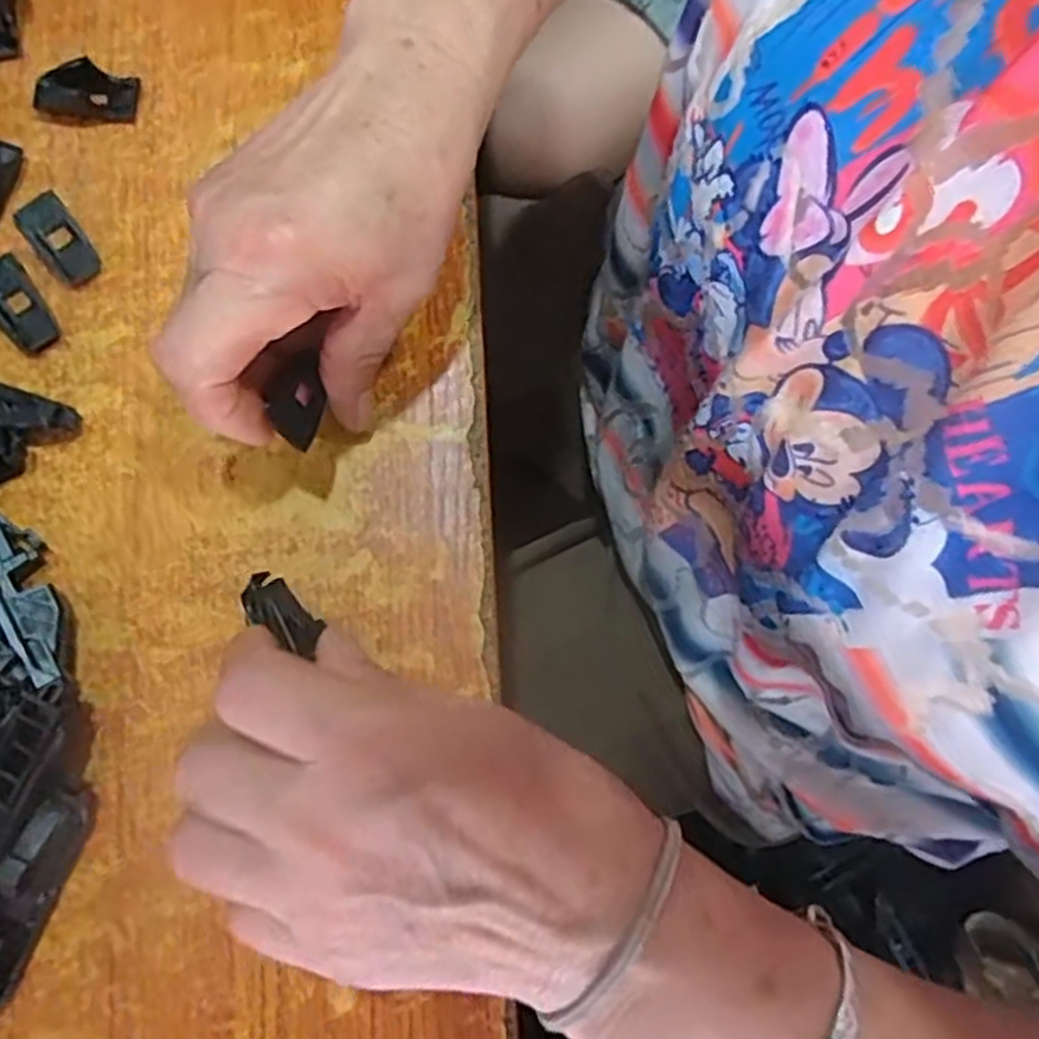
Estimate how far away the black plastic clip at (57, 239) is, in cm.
32.5
